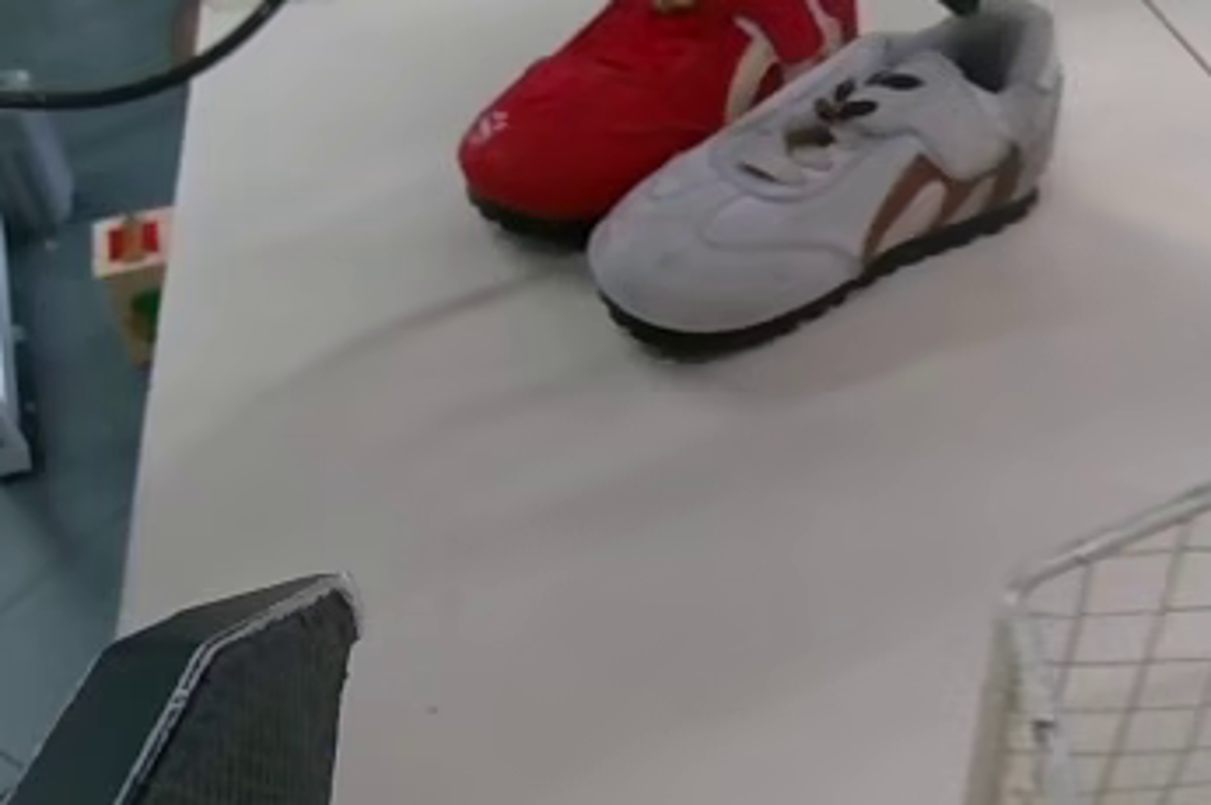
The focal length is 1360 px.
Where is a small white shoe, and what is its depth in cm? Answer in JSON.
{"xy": [908, 148], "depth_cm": 39.8}
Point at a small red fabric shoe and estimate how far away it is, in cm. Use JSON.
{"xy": [722, 19], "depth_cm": 44.1}
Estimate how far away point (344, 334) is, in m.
0.418
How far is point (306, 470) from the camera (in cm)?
37.8
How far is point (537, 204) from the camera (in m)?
0.438
